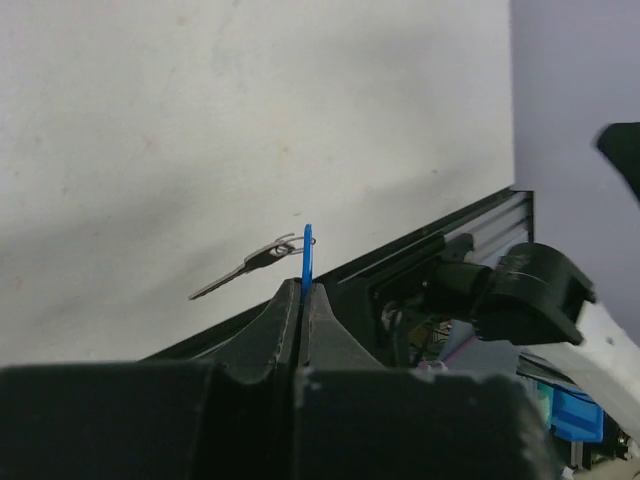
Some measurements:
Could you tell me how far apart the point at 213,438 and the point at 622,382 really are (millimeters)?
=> Just about 415 millimeters.
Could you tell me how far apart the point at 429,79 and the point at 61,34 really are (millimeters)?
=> Just about 338 millimeters.
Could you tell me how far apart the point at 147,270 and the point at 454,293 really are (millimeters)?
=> Just about 292 millimeters.
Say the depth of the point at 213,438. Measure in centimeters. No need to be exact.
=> The depth is 4 centimeters.
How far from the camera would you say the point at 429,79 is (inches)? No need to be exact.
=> It's about 16 inches away.
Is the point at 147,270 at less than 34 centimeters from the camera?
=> yes
